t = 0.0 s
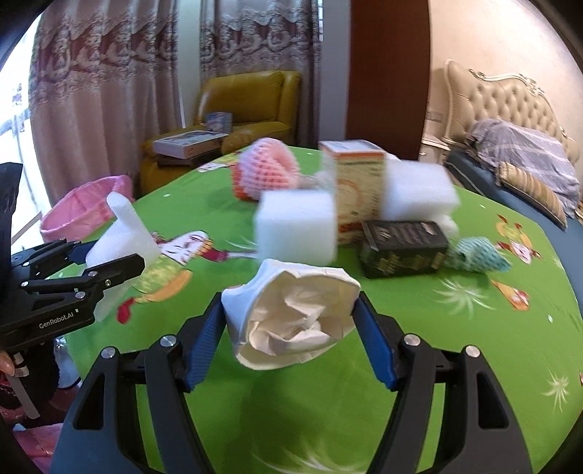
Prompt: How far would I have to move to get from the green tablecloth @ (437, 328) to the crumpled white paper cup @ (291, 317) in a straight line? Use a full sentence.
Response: The distance of the green tablecloth @ (437, 328) from the crumpled white paper cup @ (291, 317) is about 13.7 cm.

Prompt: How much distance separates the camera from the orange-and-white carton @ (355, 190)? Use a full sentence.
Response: From the lens, the orange-and-white carton @ (355, 190) is about 19.8 cm away.

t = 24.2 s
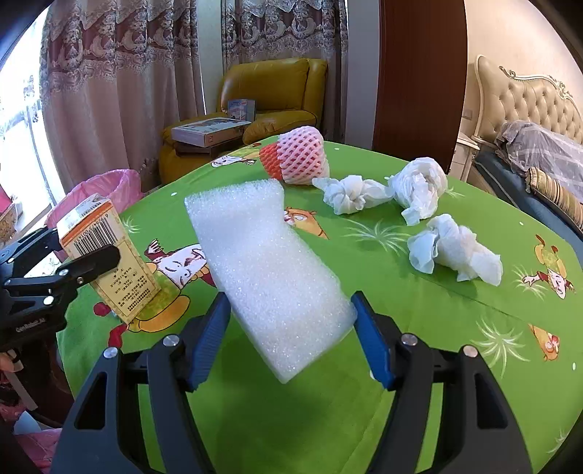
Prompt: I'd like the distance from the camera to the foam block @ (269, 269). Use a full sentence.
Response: The distance from the camera to the foam block @ (269, 269) is 10.9 cm.

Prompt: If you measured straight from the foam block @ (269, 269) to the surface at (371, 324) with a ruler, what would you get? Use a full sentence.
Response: The distance separating the foam block @ (269, 269) and the surface at (371, 324) is roughly 5.4 cm.

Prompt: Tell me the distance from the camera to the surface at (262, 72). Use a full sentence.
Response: Relative to the camera, the surface at (262, 72) sits at a depth of 123.9 cm.

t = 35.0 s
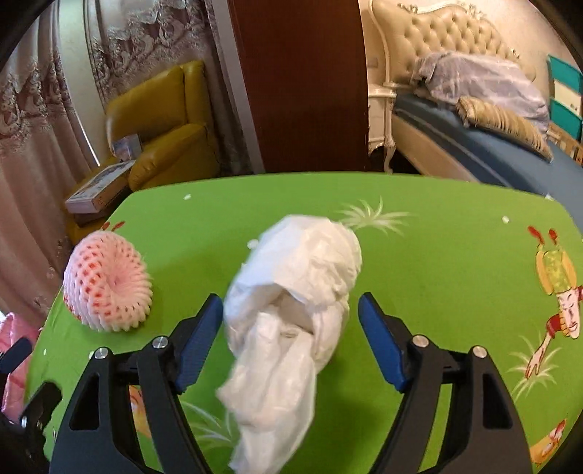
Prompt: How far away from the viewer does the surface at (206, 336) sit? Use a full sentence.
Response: Along the camera's viewing axis, the surface at (206, 336) is 8.7 cm out.

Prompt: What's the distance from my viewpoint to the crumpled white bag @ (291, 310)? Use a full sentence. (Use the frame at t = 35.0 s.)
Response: The photo places the crumpled white bag @ (291, 310) at a depth of 8.6 cm.

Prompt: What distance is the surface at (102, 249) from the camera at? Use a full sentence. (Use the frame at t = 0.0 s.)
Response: The depth of the surface at (102, 249) is 13.4 cm.

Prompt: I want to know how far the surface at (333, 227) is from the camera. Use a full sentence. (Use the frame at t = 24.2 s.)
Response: The distance between the lens and the surface at (333, 227) is 23.6 cm.

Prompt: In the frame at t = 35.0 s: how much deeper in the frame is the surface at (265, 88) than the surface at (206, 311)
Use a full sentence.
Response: Measured from the camera, the surface at (265, 88) sits behind the surface at (206, 311) by 31.3 cm.

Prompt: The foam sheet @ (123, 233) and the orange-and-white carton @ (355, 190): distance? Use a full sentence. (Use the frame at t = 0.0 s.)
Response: Going straight from the foam sheet @ (123, 233) to the orange-and-white carton @ (355, 190) covers 20.5 cm.

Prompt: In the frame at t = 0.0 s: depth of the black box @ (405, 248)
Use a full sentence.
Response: Along the camera's viewing axis, the black box @ (405, 248) is 17.4 cm out.

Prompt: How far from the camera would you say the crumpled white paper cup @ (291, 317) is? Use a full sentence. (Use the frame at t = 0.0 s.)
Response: The crumpled white paper cup @ (291, 317) lies at roughly 10.4 cm from the camera.

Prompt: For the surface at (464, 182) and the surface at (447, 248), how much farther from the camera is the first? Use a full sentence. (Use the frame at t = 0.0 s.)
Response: The camera's distance to the surface at (464, 182) is greater than its distance to the surface at (447, 248) by 100.0 cm.

